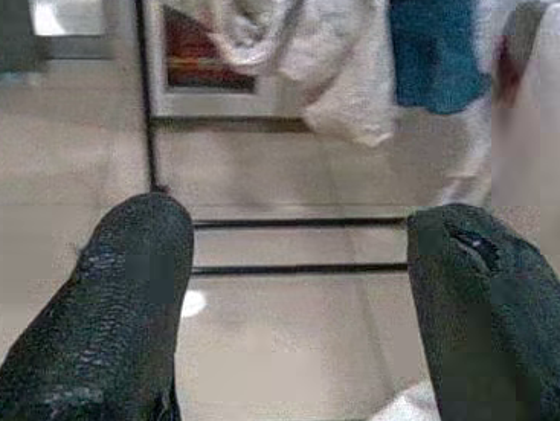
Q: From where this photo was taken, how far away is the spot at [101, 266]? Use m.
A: 0.073
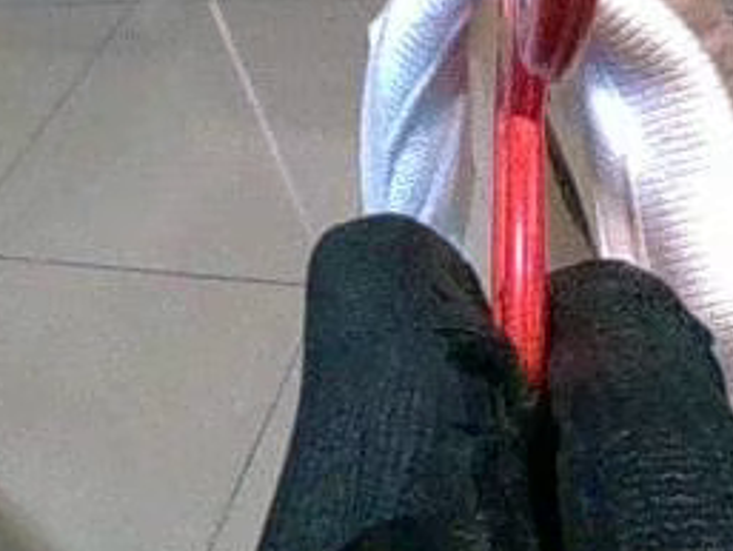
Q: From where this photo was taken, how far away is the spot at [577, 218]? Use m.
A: 0.119
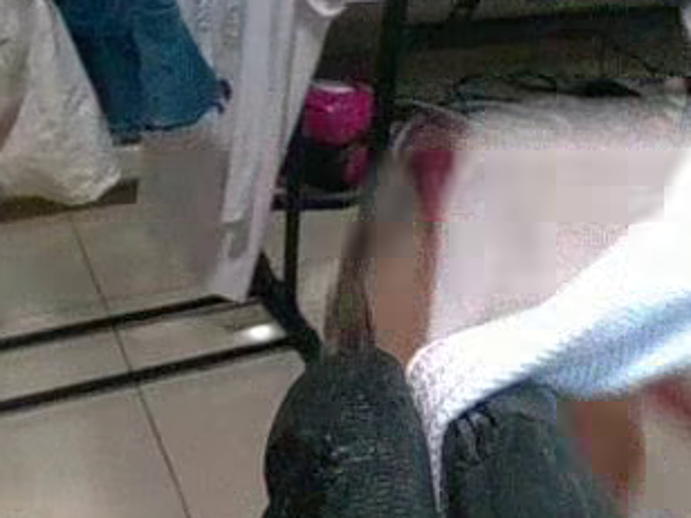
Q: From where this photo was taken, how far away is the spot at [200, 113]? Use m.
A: 0.909
